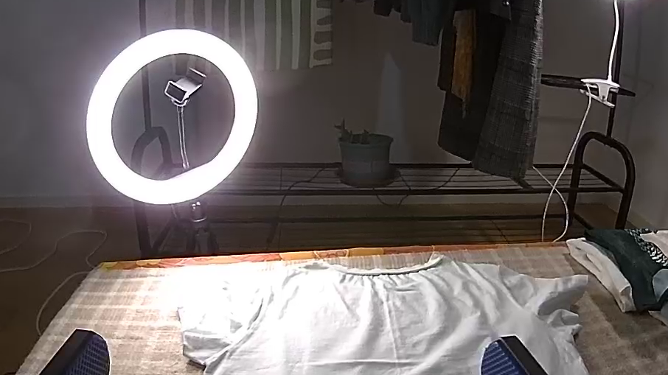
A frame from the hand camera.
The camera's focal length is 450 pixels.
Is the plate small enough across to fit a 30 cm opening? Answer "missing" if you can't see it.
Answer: missing
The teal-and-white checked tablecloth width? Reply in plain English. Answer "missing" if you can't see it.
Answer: missing
